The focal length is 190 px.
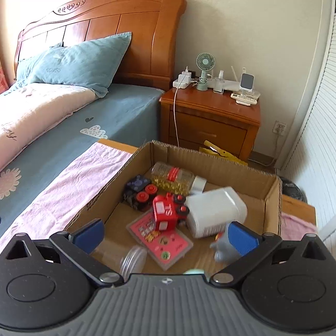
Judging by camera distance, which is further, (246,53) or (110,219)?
(246,53)

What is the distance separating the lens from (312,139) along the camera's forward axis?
81.4 centimetres

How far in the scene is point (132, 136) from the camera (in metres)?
0.789

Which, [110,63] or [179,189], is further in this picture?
[110,63]

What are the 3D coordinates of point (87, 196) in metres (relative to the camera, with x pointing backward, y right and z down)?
(-0.344, -0.154, 0.054)

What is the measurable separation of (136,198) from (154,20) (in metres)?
1.016

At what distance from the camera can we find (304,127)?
3.125 ft

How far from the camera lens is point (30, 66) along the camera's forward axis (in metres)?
1.148

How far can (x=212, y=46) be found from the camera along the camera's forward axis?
0.954m

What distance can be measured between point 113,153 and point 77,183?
113mm

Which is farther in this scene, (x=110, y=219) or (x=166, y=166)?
(x=166, y=166)

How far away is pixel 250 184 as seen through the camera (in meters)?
0.325

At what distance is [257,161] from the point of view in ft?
4.283

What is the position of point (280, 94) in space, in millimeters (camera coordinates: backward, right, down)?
(-972, 684, -458)

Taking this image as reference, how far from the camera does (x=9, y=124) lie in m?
0.519

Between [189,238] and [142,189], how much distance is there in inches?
4.23

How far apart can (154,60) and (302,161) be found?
0.997 meters

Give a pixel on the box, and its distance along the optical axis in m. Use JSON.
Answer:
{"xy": [271, 206], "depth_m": 0.280}
